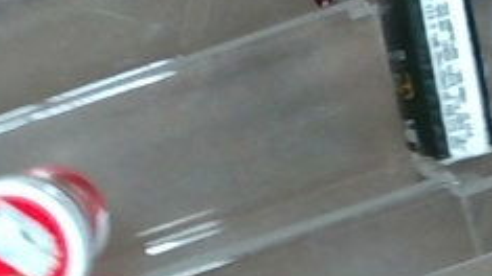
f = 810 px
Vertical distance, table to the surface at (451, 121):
14 cm
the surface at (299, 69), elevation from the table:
0 cm
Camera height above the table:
46 cm
